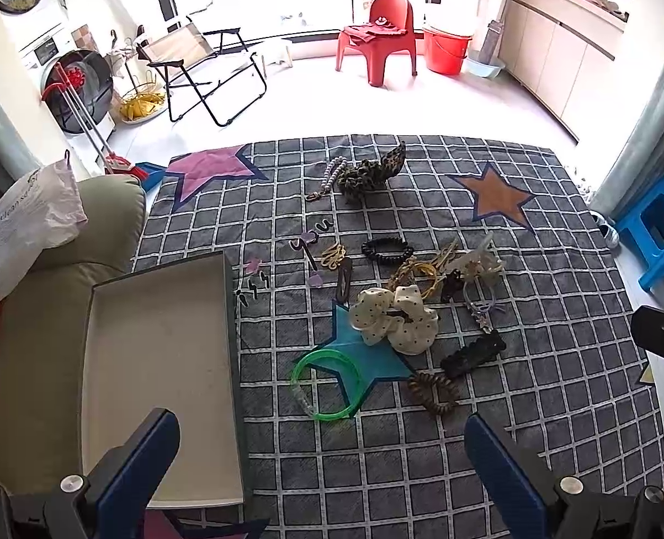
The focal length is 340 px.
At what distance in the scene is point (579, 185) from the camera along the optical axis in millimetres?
1331

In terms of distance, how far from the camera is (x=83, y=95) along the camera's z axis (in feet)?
4.537

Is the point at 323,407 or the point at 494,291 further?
the point at 494,291

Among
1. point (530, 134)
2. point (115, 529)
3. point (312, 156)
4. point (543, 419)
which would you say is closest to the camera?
point (115, 529)

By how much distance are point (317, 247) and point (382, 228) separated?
94 millimetres

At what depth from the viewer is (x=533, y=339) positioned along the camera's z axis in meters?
0.367

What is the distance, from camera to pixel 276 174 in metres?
0.543

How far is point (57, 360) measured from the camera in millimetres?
466

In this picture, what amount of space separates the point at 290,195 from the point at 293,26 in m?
2.351

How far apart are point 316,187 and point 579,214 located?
0.463 metres

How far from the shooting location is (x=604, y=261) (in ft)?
1.419

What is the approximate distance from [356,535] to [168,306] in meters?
0.354

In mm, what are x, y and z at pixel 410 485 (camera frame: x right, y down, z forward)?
(83, 215, 287)

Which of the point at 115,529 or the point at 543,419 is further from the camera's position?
the point at 543,419

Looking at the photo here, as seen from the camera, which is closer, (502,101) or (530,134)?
(530,134)

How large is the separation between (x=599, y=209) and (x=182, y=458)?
5.725 feet

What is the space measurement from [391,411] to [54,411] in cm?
57.9

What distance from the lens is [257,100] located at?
1773mm

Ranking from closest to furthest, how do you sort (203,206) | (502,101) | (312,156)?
(203,206)
(312,156)
(502,101)

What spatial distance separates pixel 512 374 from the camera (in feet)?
1.130

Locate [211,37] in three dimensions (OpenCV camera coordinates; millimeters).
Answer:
(-717, -1484, 1674)

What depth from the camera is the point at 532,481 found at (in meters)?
0.063

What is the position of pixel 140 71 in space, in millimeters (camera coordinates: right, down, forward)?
(-1205, -1337, 1689)
